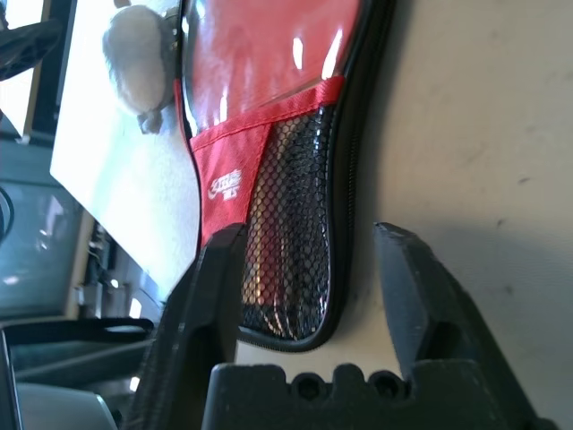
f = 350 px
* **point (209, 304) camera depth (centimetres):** 8.4
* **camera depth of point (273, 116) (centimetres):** 18.6
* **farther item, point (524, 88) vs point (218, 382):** point (524, 88)
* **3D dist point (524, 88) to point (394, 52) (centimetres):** 5.7
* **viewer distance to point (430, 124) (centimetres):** 13.5
